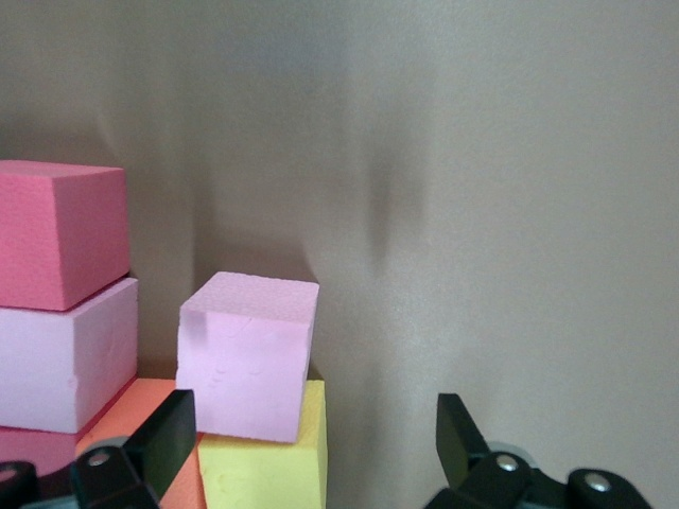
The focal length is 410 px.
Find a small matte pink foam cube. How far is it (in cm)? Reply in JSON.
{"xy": [246, 326], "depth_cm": 16.7}
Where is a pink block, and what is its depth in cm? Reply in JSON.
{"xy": [65, 244], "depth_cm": 17.5}
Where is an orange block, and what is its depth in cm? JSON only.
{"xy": [146, 392], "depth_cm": 23.9}
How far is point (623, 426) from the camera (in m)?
0.258
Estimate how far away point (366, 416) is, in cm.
25.9
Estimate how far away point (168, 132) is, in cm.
21.6
